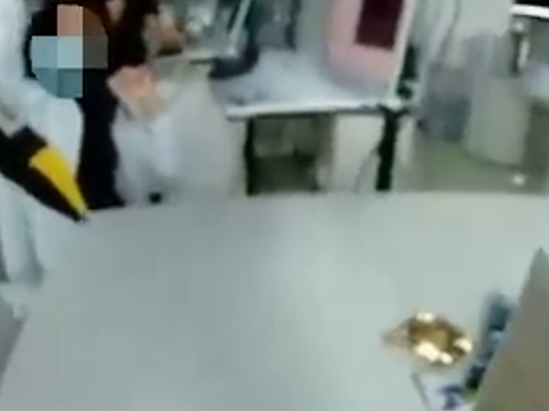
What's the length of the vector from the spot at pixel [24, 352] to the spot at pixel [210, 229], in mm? 269 millimeters
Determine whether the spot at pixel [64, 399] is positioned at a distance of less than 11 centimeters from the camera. no
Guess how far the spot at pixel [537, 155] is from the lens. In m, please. 2.941 meters
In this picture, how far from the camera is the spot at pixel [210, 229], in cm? 54.1 centimeters
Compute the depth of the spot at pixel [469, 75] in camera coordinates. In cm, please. 354.5 centimeters
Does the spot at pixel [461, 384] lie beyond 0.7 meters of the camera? no
